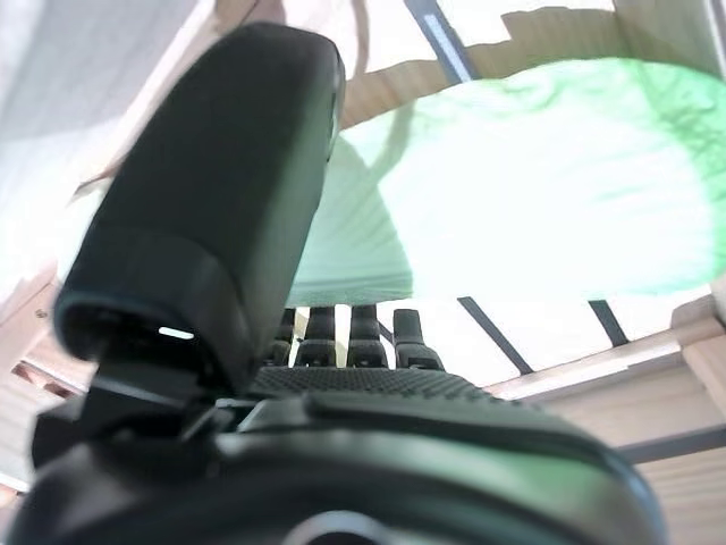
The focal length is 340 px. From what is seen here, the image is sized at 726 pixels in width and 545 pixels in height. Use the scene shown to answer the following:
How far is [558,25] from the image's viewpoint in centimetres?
15.4

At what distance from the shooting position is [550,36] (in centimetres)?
15.6

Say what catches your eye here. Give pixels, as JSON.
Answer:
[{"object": "cabbage", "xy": [511, 193]}]

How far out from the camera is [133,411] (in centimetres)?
5.2

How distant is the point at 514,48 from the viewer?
16.1 centimetres

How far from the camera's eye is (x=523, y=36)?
0.522ft

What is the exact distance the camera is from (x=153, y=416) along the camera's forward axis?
0.05 m
